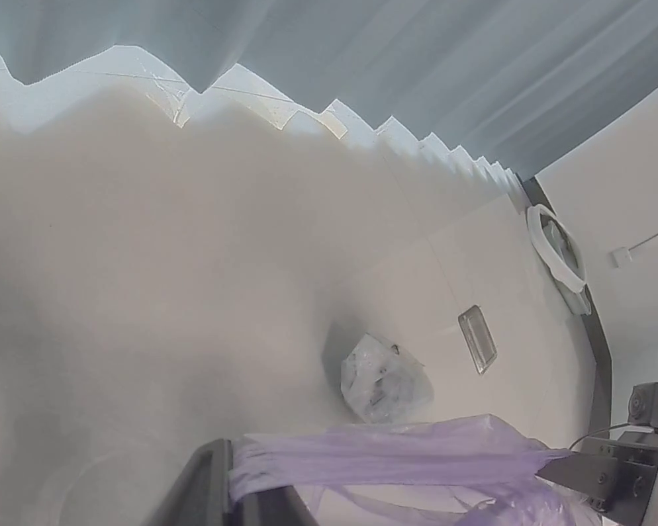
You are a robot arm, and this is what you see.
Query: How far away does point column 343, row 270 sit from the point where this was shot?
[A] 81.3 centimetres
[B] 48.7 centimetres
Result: B
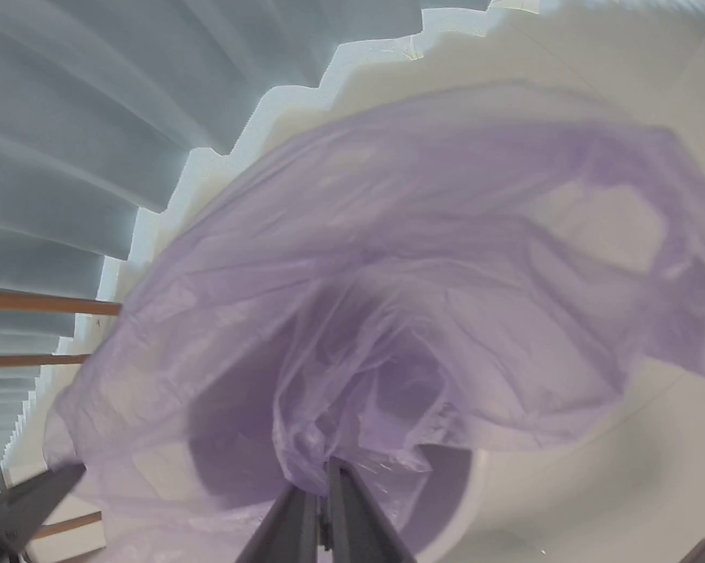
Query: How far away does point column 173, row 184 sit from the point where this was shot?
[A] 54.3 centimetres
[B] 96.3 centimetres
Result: A
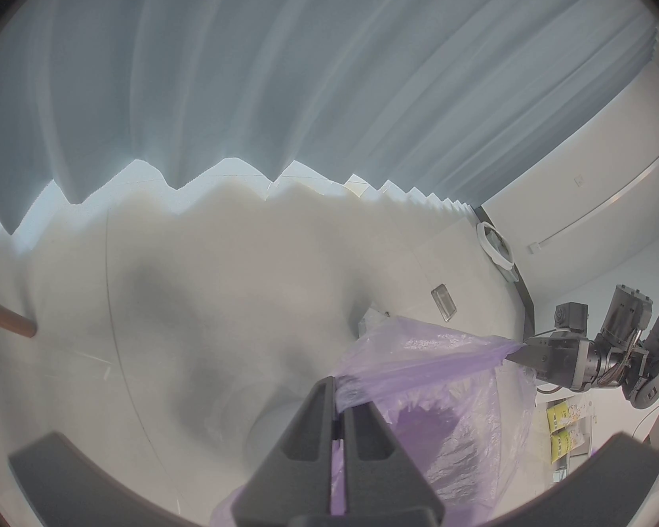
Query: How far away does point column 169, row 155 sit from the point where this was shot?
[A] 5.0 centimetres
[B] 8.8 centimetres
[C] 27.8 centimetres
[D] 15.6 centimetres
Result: C
